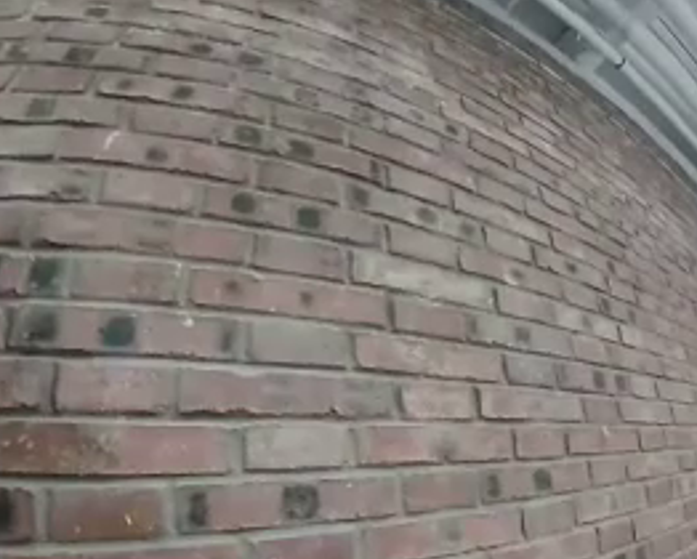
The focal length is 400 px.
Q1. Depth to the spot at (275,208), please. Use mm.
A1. approx. 547 mm

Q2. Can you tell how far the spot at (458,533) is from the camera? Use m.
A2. approx. 0.408 m

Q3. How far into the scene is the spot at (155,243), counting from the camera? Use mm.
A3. approx. 469 mm

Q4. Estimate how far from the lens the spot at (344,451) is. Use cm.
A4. approx. 42.0 cm

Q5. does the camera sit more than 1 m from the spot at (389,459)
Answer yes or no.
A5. no

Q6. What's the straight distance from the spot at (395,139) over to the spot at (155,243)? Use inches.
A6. approx. 16.4 in

